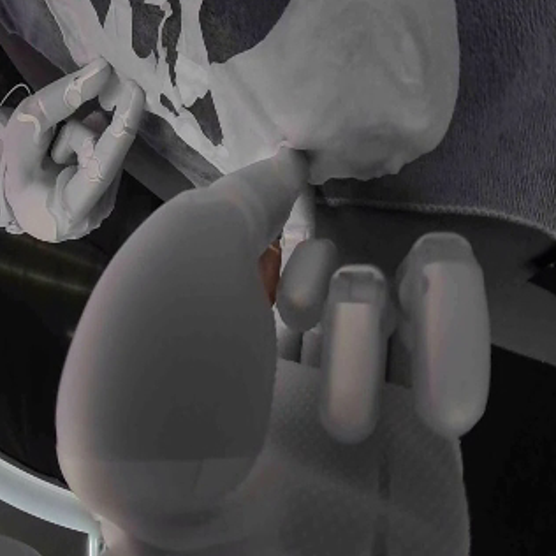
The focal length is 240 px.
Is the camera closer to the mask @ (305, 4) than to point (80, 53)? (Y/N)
Y
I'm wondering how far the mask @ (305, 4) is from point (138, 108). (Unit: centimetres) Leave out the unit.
14.3
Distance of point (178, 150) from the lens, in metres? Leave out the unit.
0.190
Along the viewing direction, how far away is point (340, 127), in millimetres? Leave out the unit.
86
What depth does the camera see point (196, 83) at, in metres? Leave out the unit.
0.101
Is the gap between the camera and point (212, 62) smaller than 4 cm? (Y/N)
N
